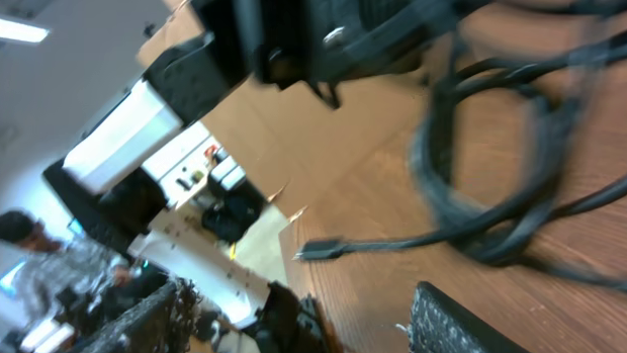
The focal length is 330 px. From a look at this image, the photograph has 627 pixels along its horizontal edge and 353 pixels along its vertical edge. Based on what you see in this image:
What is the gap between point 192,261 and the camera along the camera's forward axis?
1.414 ft

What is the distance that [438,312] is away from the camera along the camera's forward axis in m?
0.077

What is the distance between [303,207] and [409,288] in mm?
558

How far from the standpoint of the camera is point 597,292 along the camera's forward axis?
1.218 feet

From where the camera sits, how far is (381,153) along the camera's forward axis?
1.013m

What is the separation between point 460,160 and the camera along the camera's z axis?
0.726m

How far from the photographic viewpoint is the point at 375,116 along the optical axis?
1025 mm

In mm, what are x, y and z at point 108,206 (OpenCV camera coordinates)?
(-244, 36, 385)

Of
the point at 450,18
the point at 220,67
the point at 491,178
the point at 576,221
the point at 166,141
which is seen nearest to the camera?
the point at 450,18

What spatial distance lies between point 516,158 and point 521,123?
0.113 m

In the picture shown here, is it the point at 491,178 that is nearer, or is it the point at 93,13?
the point at 491,178

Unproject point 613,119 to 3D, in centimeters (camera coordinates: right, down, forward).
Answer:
(49.1, -9.3, 54.2)

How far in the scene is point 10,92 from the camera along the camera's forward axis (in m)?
3.754

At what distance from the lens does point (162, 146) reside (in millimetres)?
321

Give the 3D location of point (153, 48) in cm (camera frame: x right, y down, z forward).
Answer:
(-52.0, -41.7, 105.0)

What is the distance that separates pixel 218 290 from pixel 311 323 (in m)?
0.213

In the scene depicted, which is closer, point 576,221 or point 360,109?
point 576,221

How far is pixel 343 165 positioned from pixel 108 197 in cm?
74.5

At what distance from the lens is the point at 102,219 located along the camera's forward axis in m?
0.382

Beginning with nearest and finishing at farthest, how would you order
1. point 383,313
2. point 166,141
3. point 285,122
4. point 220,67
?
point 220,67
point 166,141
point 383,313
point 285,122

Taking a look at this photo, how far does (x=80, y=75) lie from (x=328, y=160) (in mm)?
4151

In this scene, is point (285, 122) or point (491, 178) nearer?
point (491, 178)

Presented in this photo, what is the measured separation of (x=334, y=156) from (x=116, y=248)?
72.1 cm
